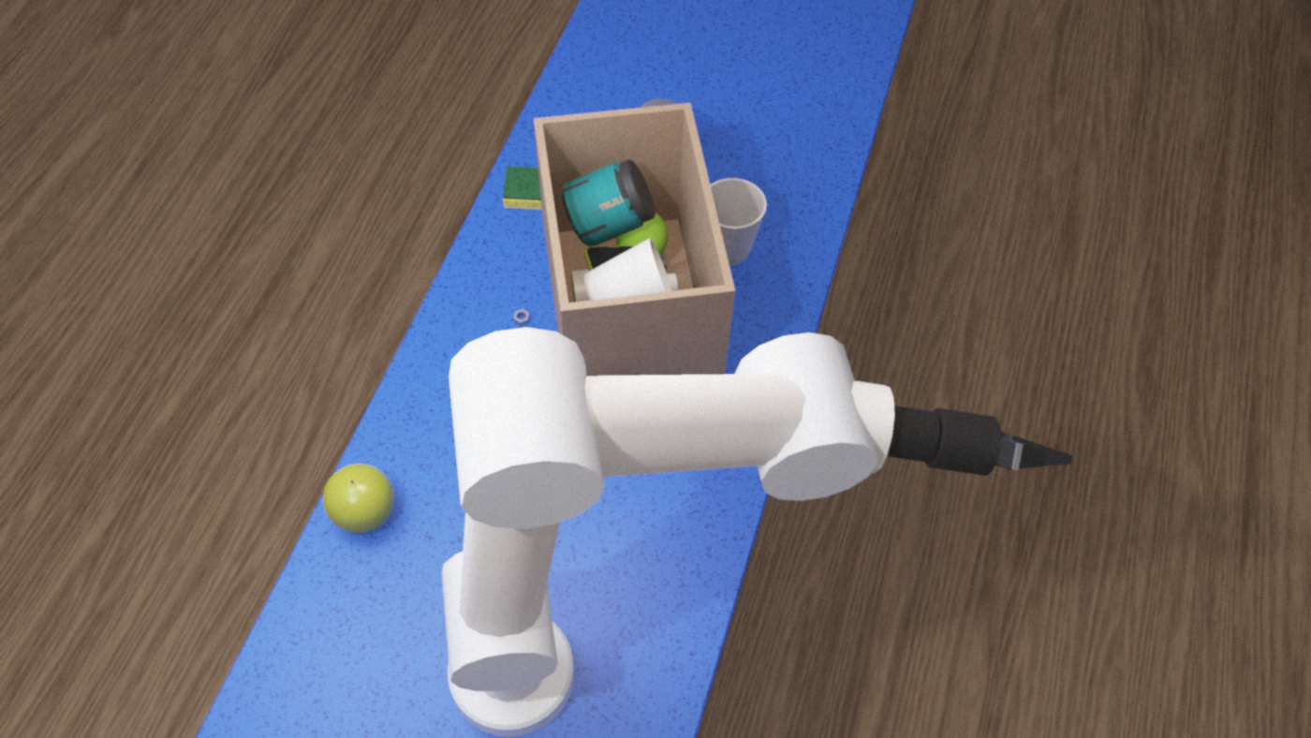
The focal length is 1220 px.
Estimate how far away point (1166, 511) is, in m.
2.276
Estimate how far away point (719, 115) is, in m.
1.840
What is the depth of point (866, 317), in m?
2.505
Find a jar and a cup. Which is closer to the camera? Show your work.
Jar: at (608, 202), depth ≈ 153.1 cm
Cup: at (737, 212), depth ≈ 168.6 cm
Compare the depths: 153.1 < 168.6
Answer: jar
